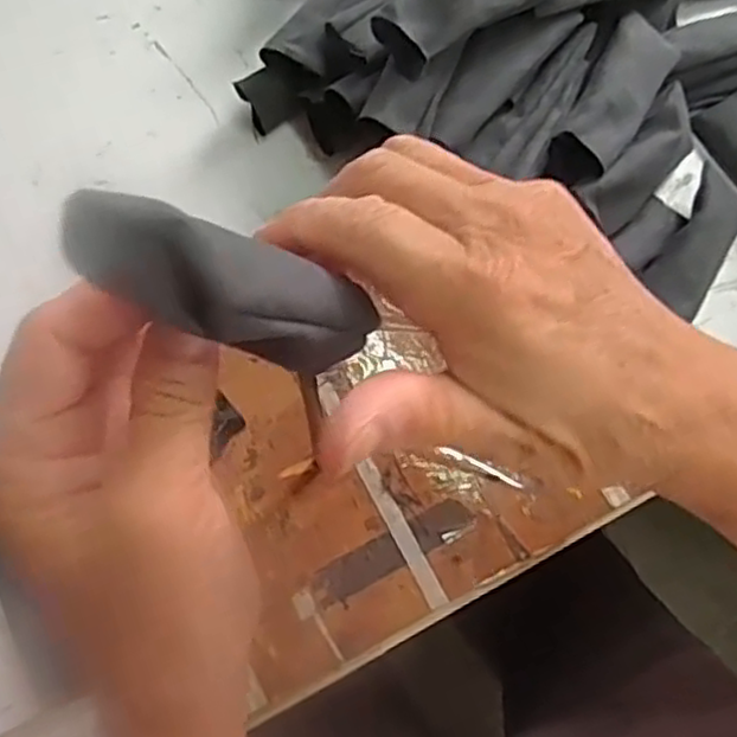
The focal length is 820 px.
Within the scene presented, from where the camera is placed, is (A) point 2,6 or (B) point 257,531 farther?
(A) point 2,6

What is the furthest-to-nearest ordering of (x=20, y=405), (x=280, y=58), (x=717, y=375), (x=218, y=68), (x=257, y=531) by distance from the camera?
(x=218, y=68), (x=280, y=58), (x=257, y=531), (x=717, y=375), (x=20, y=405)

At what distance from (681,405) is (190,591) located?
131 millimetres

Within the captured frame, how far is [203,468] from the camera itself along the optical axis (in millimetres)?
189

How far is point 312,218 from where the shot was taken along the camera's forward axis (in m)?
0.208

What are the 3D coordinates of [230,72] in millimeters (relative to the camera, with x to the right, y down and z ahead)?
(-86, -185, 498)

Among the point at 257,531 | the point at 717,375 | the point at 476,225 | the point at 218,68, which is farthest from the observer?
the point at 218,68

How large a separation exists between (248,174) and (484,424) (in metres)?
0.328

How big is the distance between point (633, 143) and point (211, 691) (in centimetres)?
35.6

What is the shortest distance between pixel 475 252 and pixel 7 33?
0.440m

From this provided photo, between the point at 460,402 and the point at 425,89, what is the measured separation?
0.246 m

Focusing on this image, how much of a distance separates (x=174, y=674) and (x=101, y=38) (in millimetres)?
442

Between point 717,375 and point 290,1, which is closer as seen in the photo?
point 717,375

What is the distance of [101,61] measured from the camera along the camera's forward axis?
0.499 meters

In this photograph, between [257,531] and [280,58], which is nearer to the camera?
[257,531]

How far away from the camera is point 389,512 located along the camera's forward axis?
412mm

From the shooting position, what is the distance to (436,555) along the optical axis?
0.408 metres

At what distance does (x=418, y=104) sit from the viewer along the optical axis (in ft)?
1.305

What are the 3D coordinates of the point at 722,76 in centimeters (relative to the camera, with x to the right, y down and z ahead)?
(20.7, -17.2, 49.0)

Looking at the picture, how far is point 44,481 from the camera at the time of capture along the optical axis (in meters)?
0.183

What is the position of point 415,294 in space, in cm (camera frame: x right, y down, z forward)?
(1.1, -1.8, 19.9)

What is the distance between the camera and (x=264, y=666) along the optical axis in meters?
0.391

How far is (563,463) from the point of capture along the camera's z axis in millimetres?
209
